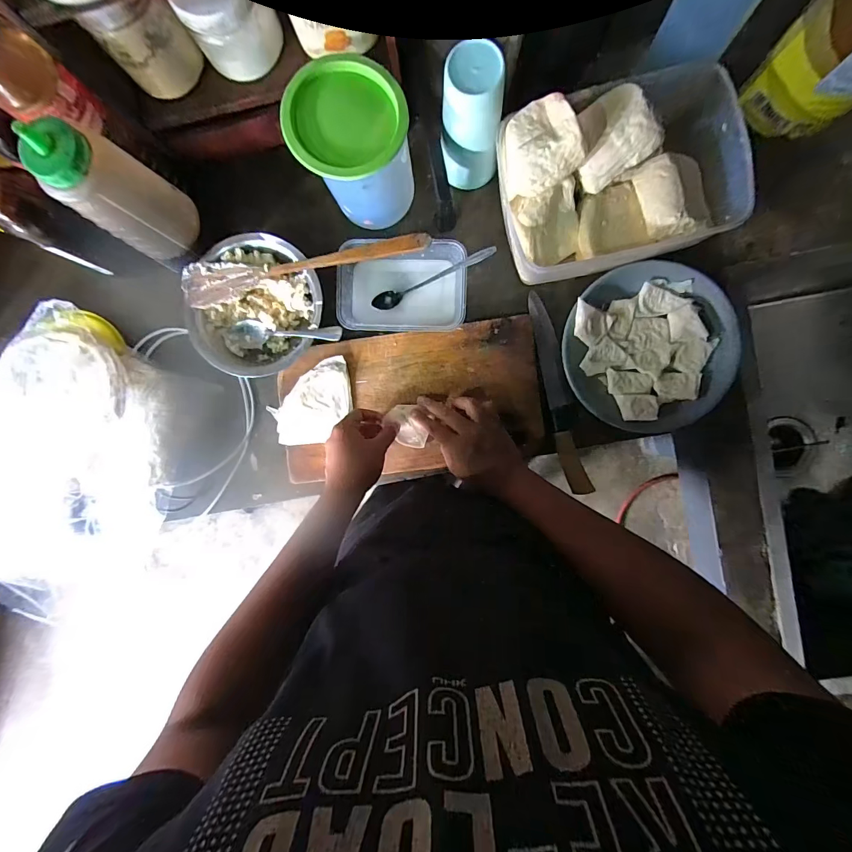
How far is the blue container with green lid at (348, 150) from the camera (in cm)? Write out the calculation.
Edges: (359, 55), (360, 228)
Actual size parallel to the image plane ≈ 20.7 cm
Size in the image = √((360 − 359)² + (228 − 55)²) = 173 px
Focal length ≈ 390 px
Depth = focal length × actual size ÷ size in the image = 390 × 20.7 ÷ 173 = 46.7 cm
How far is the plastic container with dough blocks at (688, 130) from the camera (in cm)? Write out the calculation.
Edges: (501, 206), (748, 135)
Actual size parallel to the image plane ≈ 30.4 cm
Size in the image = √((748 − 501)² + (206 − 135)²) = 257 px
Depth = focal length × actual size ÷ size in the image = 390 × 30.4 ÷ 257 = 46.1 cm
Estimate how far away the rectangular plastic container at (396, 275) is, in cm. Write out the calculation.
Edges: (336, 285), (466, 285)
Actual size parallel to the image plane ≈ 17.9 cm
Size in the image = 466 − 336 = 130 px
Depth = focal length × actual size ÷ size in the image = 390 × 17.9 ÷ 130 = 53.7 cm
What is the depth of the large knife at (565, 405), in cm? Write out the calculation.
Edges: (532, 290), (581, 495)
Actual size parallel to the image plane ≈ 29.0 cm
Size in the image = √((581 − 532)² + (495 − 290)²) = 211 px
Depth = focal length × actual size ÷ size in the image = 390 × 29.0 ÷ 211 = 53.6 cm
